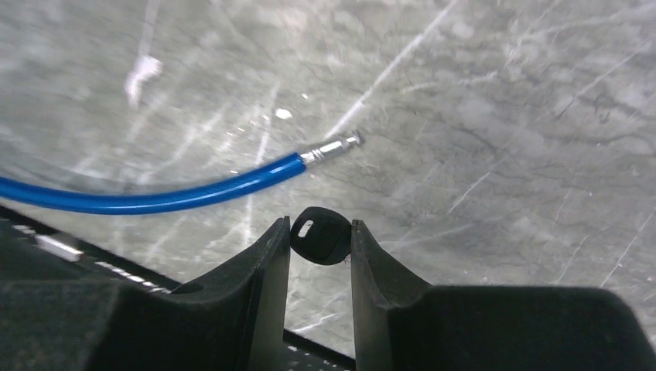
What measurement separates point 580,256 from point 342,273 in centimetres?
13.4

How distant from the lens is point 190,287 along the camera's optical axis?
0.07m

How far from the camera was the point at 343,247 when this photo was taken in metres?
0.15

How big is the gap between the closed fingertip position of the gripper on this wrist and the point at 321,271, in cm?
6.9

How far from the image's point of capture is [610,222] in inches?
6.95

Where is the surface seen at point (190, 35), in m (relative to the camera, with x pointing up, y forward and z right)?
(0.079, 0.177, -0.076)

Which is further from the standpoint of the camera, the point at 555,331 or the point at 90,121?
the point at 90,121

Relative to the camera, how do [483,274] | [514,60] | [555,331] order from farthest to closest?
[483,274]
[514,60]
[555,331]

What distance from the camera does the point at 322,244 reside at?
14.9cm

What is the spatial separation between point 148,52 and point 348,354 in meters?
0.22

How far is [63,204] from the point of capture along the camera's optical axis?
0.20 m

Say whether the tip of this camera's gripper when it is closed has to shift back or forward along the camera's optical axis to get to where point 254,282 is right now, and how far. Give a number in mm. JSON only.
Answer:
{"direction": "back", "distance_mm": 71}

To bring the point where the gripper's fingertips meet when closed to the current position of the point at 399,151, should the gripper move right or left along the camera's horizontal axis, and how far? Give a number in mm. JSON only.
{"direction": "right", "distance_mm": 41}

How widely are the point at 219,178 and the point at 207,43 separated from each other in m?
0.07

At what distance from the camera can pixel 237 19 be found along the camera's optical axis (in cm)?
17.2

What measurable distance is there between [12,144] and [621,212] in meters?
0.36

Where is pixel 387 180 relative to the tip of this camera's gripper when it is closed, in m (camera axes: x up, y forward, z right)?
(0.021, 0.037, 0.035)

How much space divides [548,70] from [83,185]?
0.28 m

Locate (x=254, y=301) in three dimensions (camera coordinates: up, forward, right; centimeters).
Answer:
(-2.6, 7.3, -1.7)

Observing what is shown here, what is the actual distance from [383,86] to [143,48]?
13.2cm

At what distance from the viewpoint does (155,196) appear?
0.19 metres

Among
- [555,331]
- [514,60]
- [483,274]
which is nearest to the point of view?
[555,331]

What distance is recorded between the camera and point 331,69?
0.568 ft

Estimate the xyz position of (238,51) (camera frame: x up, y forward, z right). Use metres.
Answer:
(0.070, 0.176, -0.050)

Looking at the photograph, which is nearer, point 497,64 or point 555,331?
point 555,331

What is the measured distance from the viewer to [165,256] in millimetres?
222
